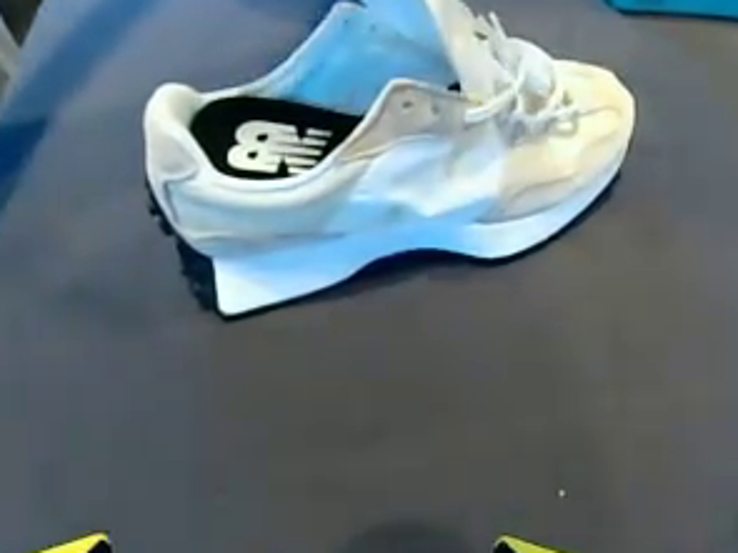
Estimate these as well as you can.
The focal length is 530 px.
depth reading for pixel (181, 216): 9 inches
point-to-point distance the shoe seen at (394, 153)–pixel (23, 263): 11 inches
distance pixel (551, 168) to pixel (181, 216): 7 inches
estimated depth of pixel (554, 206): 11 inches
